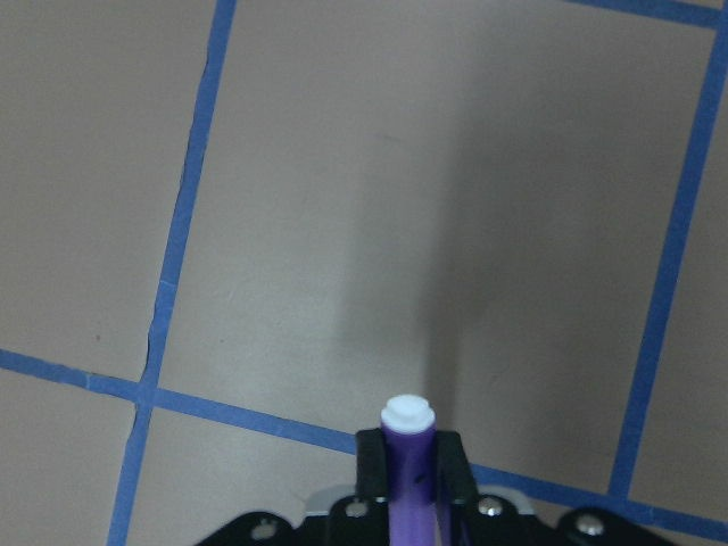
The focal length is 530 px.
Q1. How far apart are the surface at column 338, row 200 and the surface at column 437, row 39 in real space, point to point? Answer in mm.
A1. 92 mm

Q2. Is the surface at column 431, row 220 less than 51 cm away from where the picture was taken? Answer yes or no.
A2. Yes

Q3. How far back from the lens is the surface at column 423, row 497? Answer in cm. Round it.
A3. 12 cm

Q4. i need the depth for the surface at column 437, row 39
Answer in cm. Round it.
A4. 26 cm

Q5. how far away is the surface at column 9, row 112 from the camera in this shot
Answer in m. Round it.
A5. 0.27 m

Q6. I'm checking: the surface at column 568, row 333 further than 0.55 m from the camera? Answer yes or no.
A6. No

